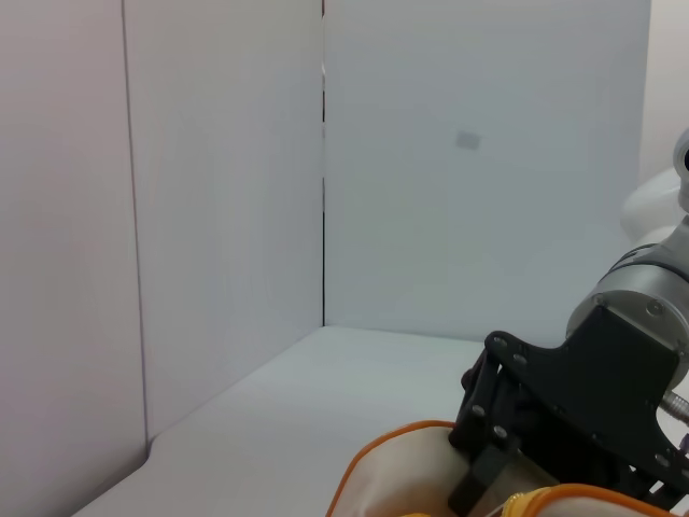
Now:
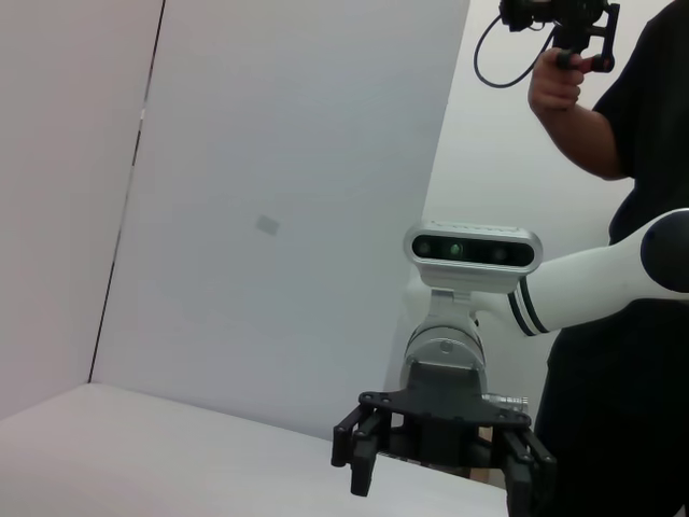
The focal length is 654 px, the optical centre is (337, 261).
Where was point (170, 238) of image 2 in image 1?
[370, 175]
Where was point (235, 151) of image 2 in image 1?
[419, 71]
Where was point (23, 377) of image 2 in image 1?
[267, 326]
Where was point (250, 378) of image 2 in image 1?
[475, 302]
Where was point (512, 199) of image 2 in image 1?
out of view
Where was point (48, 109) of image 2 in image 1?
[241, 68]
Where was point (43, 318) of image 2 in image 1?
[273, 270]
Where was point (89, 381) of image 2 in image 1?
[323, 325]
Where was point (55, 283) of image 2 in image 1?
[277, 236]
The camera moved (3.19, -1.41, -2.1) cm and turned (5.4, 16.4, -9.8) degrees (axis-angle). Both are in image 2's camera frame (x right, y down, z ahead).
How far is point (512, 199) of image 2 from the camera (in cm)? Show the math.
Match in image 1: out of view, so can't triangulate
Depth by eye ≈ 191.2 cm
